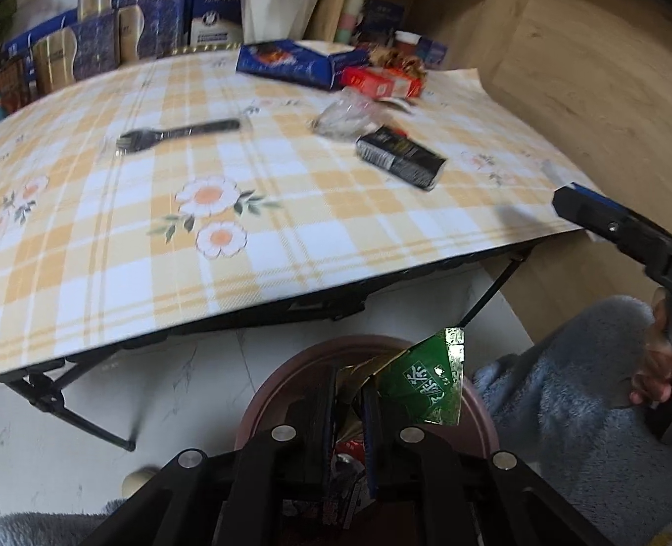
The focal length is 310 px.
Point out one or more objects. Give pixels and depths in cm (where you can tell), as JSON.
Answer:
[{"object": "crumpled green wrapper", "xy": [427, 384]}, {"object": "bench", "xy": [101, 246], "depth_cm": 13.0}, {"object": "brown waste bin", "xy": [269, 404], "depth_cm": 25.8}]

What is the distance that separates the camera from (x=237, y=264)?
0.141 metres

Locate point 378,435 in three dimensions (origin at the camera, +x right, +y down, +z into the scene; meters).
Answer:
(0.012, 0.045, 0.075)

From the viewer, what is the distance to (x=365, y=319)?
0.736 meters

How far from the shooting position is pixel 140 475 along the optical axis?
369mm

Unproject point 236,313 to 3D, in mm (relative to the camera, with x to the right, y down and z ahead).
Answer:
(-43, 17, 127)

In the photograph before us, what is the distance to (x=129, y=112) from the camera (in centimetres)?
23.4

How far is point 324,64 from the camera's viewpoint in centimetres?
29.0

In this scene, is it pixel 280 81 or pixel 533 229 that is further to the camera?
pixel 280 81

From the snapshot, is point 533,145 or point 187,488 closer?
point 187,488

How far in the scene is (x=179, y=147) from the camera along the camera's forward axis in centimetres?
19.7

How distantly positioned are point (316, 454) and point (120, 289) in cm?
11.6

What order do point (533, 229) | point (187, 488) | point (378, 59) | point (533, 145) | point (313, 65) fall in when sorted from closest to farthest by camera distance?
point (187, 488) < point (533, 229) < point (313, 65) < point (378, 59) < point (533, 145)

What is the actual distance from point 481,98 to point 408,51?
0.225 meters

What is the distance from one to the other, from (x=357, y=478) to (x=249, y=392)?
287mm

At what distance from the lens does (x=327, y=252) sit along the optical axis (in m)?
0.157

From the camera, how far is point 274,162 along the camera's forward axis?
0.660ft

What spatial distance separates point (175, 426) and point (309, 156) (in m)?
0.555
